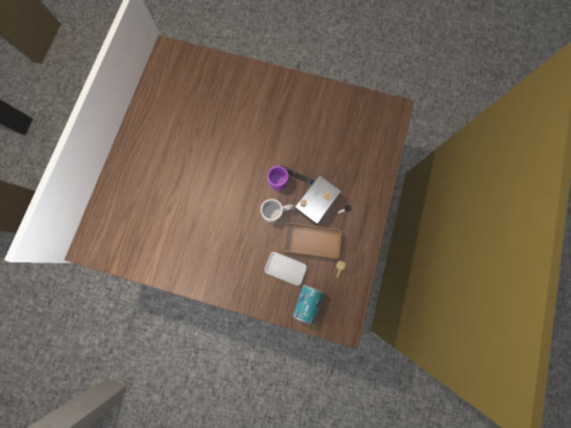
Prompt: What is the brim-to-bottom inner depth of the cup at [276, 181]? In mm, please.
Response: About 66 millimeters

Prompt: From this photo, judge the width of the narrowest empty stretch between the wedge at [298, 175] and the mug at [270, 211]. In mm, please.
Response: About 104 millimeters

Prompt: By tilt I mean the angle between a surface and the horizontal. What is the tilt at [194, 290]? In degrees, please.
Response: About 0°

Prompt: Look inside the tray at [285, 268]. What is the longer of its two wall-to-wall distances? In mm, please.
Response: About 127 millimeters

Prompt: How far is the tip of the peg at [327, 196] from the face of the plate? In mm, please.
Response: About 12 millimeters

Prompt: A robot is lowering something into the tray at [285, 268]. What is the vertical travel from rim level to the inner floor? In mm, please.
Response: About 10 millimeters

